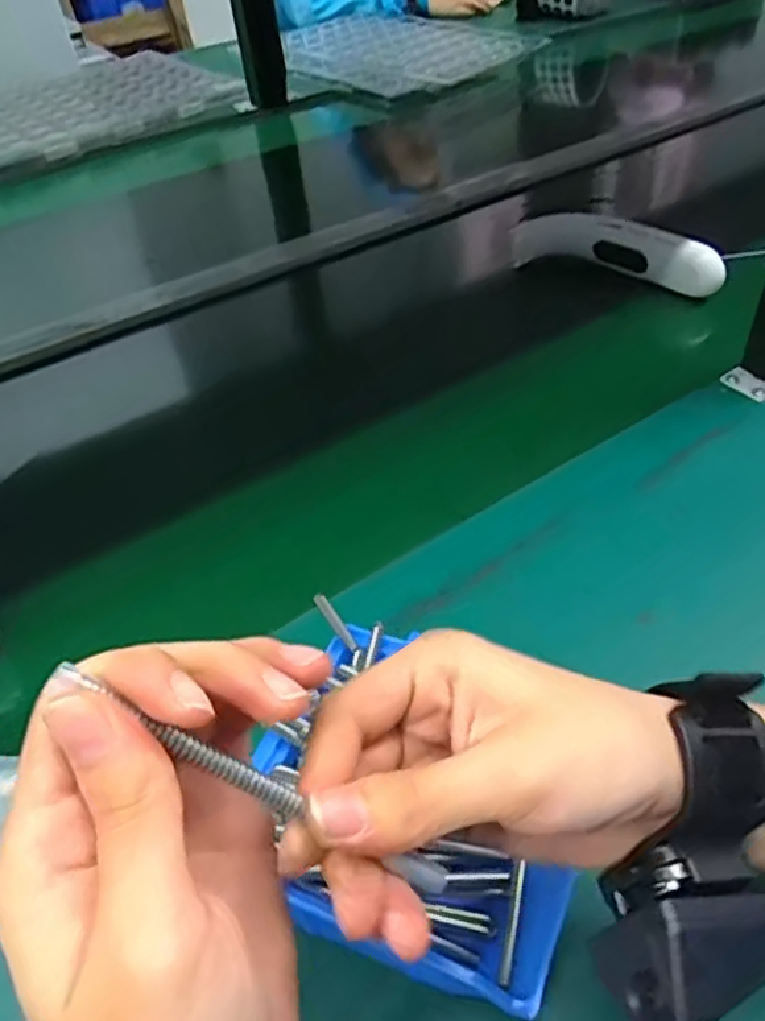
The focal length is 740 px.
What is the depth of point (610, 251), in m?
0.709
